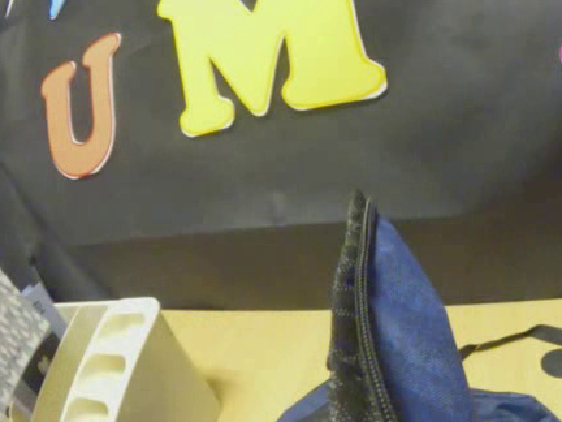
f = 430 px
Question: Tell me the distance from the camera to the surface at (151,255). In inches, please. Reply in plain English.
Answer: Its depth is about 31.9 inches.

Question: Tell me the distance from the camera to the surface at (182,258). In inches, please. Reply in plain English.
Answer: Its depth is about 31.0 inches.

Question: Tell me the distance from the camera to the surface at (342,374). In inches, please. Reply in plain English.
Answer: Its depth is about 3.5 inches.

Question: Tell me the distance from the camera to the surface at (174,116). In inches, please. Reply in plain English.
Answer: Its depth is about 27.4 inches.

Question: Tell me the distance from the camera to the surface at (279,298). In inches, please. Reply in plain English.
Answer: Its depth is about 29.6 inches.

Question: Tell me the distance from the camera to the surface at (216,327). In inches, please. Reply in plain English.
Answer: Its depth is about 30.9 inches.

Question: Can you tell how far the surface at (254,417) is from the camera (inches)? Reply in plain English.
Answer: 20.4 inches.

Question: Between the surface at (279,298) and the surface at (342,374), what's the distance (inches)? Reply in plain English.
Answer: Just about 26.7 inches.

